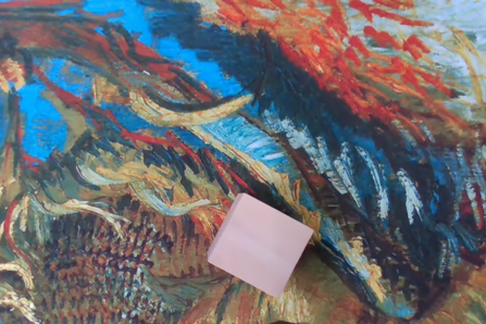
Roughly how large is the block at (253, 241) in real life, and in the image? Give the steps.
Actual size ≈ 6.1 cm
Endpoints: (222, 225), (295, 263)
Size in pixels = √((295 - 222)² + (263 - 225)²) = 82 px
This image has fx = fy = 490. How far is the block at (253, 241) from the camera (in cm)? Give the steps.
Distance from the camera = focal length × actual size / size in pixels = 490 × 6.1 / 82 = 36.5 cm
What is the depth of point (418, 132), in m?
0.420
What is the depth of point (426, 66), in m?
0.420
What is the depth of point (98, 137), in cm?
41.6
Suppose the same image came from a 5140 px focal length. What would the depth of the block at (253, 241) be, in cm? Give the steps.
Distance from the camera = focal length × actual size / size in pixels = 5140 × 6.1 / 82 = 382.4 cm
